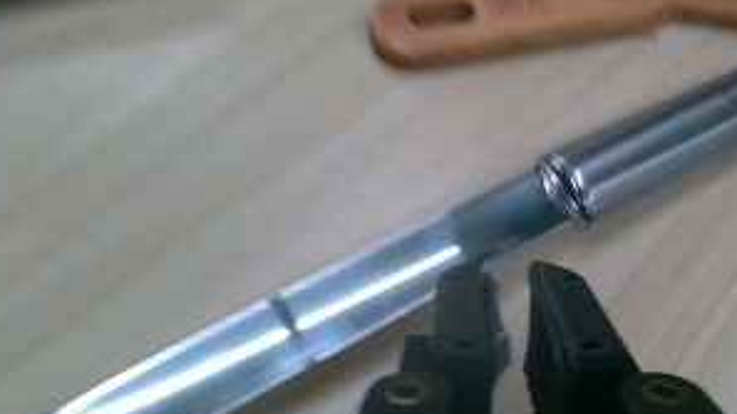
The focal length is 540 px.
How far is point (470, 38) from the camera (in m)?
0.15
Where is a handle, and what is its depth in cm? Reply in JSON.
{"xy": [614, 164], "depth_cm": 13.7}
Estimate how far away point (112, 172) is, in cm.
12.8
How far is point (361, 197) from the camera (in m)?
0.14
